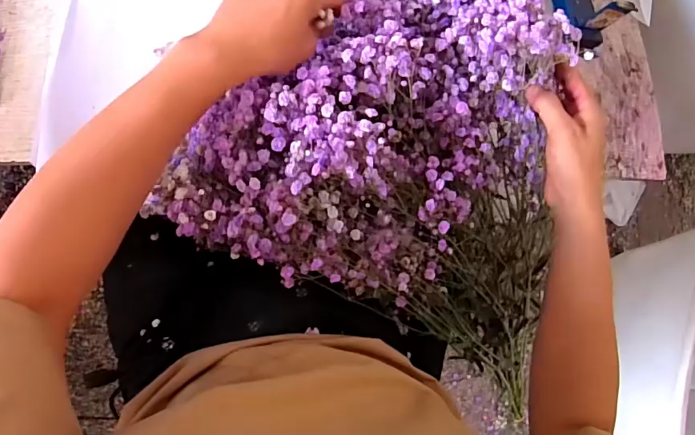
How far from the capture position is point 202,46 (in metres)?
0.32

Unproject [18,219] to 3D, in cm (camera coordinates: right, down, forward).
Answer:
(-20.1, 0.3, 25.5)

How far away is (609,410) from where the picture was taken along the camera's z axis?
1.331 feet

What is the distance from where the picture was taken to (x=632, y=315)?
1.01m

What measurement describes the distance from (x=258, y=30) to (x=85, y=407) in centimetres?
102.6

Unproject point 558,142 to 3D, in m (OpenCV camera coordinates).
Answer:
(0.187, -0.062, 0.401)

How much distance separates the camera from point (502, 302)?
613mm

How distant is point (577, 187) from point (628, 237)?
131.7 centimetres

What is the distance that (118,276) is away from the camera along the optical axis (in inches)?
20.74

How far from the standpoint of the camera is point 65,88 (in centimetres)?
43.8

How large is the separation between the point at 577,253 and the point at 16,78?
592mm

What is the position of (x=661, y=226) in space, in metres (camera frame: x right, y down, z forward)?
(1.190, 0.044, 1.579)

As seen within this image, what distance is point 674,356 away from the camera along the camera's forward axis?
0.76 m

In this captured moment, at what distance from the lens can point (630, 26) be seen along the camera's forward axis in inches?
27.67

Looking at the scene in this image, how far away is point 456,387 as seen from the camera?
121.1cm

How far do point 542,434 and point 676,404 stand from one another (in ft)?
1.81
